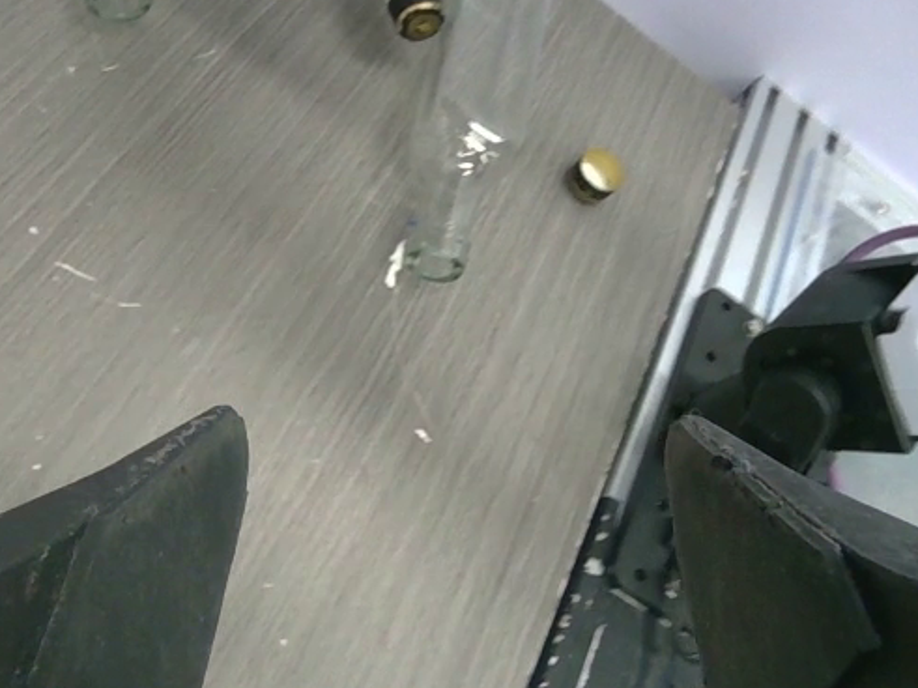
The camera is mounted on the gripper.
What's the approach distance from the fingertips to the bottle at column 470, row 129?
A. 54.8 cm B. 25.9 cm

B

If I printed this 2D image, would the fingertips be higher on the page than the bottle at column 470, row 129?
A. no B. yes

A

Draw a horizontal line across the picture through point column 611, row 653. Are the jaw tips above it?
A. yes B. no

A

